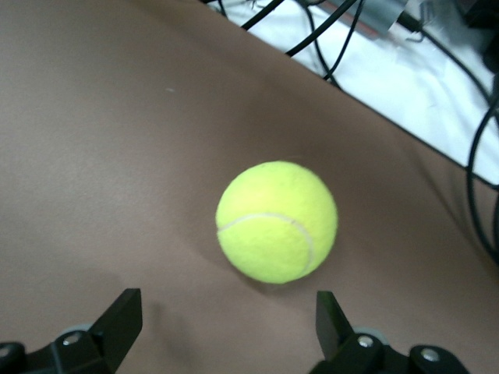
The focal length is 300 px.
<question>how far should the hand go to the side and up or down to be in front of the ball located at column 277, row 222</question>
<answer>Correction is 23 mm right and 46 mm up.</answer>
